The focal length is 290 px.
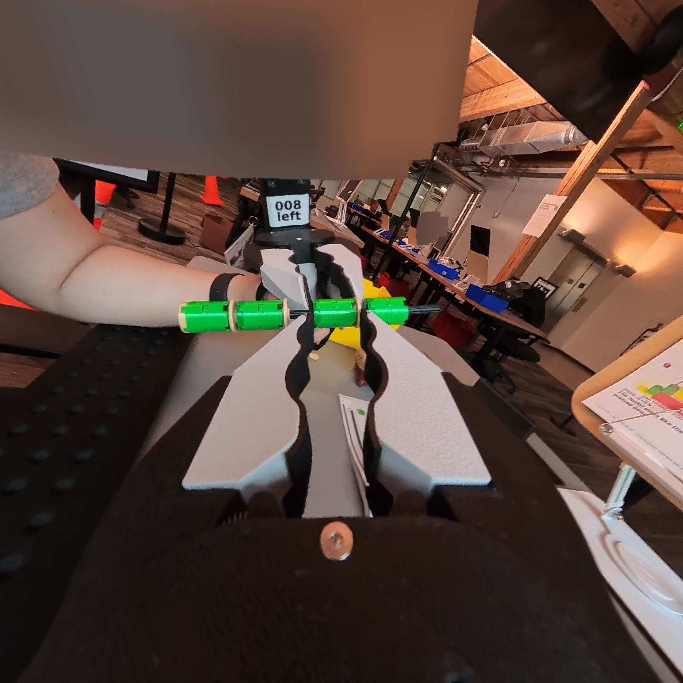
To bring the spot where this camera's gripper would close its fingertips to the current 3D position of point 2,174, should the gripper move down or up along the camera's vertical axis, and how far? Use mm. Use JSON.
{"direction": "up", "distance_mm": 121}

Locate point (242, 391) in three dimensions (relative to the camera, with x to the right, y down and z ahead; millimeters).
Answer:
(-31, 15, 88)

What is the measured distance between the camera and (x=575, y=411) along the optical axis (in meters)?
0.413

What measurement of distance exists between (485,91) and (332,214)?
466.3cm

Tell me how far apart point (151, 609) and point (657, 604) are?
21.89 inches

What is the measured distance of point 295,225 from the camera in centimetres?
28.3

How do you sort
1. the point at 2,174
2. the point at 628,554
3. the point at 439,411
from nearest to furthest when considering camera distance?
the point at 439,411, the point at 2,174, the point at 628,554

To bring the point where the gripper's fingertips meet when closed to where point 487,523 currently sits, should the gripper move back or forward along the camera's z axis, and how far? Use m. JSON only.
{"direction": "back", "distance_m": 0.097}

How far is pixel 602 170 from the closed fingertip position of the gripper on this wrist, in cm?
676.0

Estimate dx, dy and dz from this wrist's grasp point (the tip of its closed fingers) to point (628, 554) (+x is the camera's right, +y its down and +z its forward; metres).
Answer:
(0.375, 0.290, 0.220)

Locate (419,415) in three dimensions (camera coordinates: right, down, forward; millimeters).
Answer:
(22, 20, 79)

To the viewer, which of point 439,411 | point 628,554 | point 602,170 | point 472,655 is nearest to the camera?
point 472,655

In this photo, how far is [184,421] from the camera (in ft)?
0.256

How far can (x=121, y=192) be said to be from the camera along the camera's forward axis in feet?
10.049

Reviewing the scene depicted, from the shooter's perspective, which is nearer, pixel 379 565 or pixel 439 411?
pixel 379 565

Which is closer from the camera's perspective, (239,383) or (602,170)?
(239,383)

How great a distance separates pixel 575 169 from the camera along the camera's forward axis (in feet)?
9.688

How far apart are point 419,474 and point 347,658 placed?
1.34 inches

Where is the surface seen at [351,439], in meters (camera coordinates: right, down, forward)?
(0.013, 0.123, 0.359)

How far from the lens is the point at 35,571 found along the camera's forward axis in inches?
5.81

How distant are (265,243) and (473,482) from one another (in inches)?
9.17

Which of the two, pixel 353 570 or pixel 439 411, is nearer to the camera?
pixel 353 570

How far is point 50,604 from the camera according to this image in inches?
5.60

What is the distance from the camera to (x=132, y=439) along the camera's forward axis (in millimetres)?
226

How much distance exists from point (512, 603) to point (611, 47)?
403.3 centimetres

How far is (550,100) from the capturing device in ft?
8.147

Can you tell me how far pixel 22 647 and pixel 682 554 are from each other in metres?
3.029
